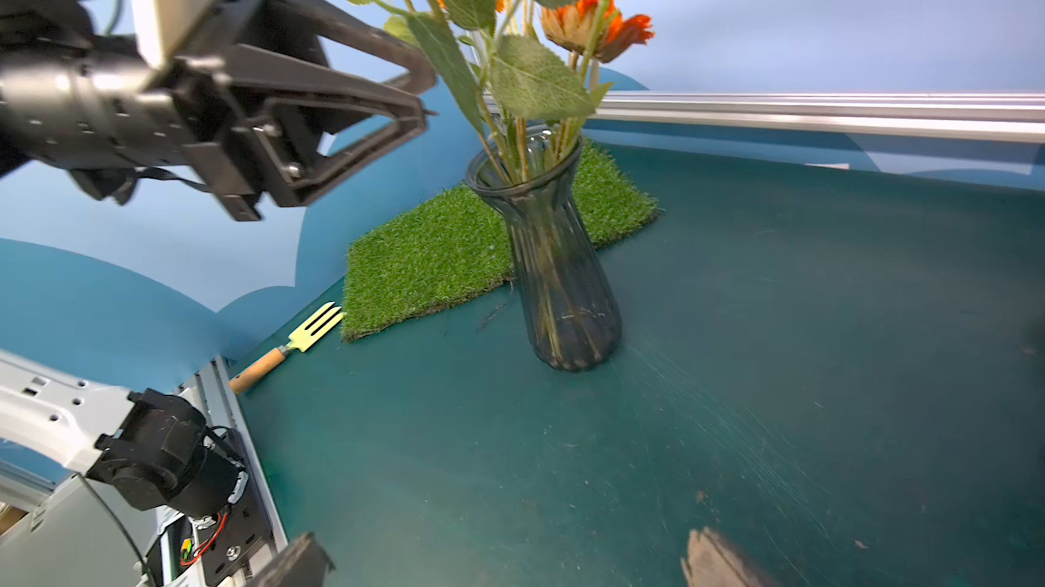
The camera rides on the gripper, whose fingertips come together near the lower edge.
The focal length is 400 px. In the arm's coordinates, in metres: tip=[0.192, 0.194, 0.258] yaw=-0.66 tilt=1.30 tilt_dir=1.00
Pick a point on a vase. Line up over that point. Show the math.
Vase: at (572, 318)
Where the gripper would land: below the picture
Offset right in the picture ≈ 0.018 m
Offset up in the picture ≈ 0.270 m
Picture right, in the arm's axes = (cos(yaw), sin(yaw)) = (cos(-0.66), sin(-0.66)) = (0.790, -0.613)
Picture up, in the arm's axes = (-sin(yaw), cos(yaw)) = (0.613, 0.790)
Move = offset right × picture right + offset up × picture up = 0.018 × (0.790, -0.613) + 0.270 × (0.613, 0.790) = (0.180, 0.202) m
Target = tip + move = (0.192, 0.194) + (0.180, 0.202) = (0.372, 0.396) m
Length of the move = √(0.180² + 0.202²) = 0.271 m
Lined up before the move (within 0.02 m)? 0.271 ≥ 0.02, so no
